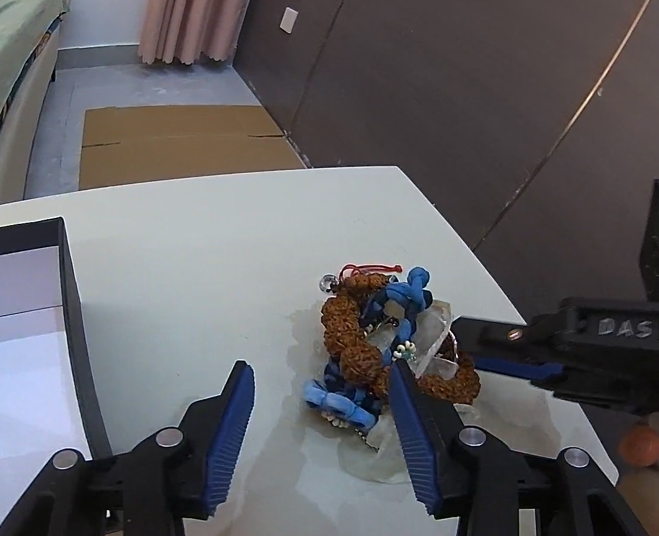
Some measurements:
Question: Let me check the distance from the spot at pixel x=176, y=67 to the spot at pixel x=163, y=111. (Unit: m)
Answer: They're about 0.460 m apart.

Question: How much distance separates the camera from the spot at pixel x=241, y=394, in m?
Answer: Approximately 0.098 m.

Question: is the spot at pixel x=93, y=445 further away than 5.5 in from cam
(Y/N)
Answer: N

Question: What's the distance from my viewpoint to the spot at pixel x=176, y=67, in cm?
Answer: Looks like 136.7 cm.

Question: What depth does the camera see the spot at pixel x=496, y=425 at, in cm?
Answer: Estimated at 19.9 cm.

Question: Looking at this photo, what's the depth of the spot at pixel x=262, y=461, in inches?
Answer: I'd say 5.7 in.

